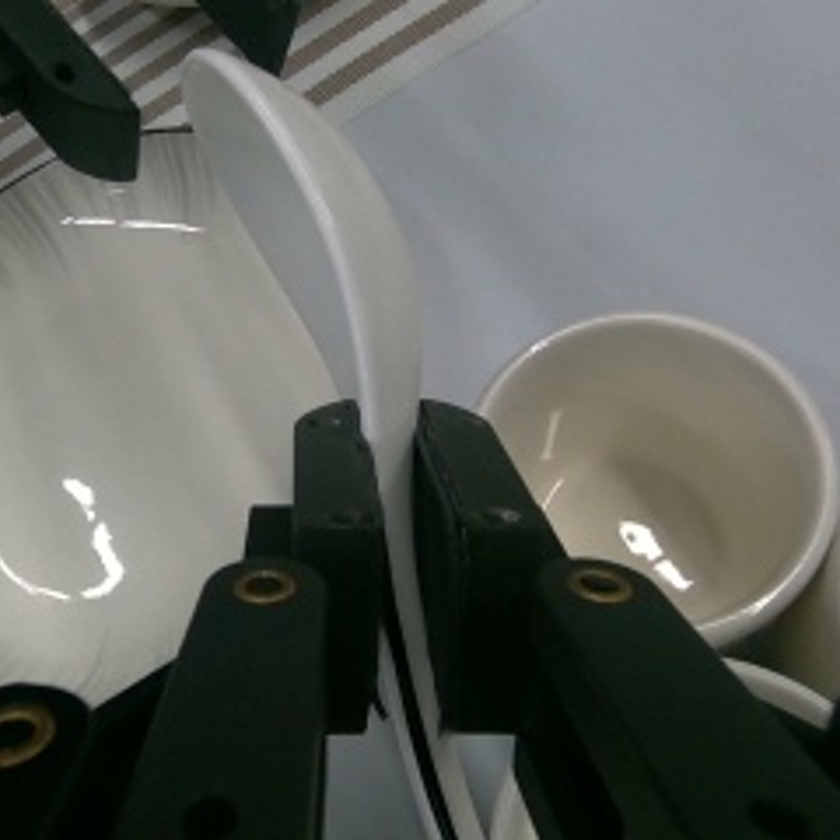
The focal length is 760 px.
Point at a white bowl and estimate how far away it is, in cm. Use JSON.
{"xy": [656, 425], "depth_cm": 16.9}
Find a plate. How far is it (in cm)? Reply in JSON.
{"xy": [92, 376], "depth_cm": 25.2}
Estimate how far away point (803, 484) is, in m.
0.127
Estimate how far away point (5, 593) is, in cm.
22.5
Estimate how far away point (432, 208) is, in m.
0.251
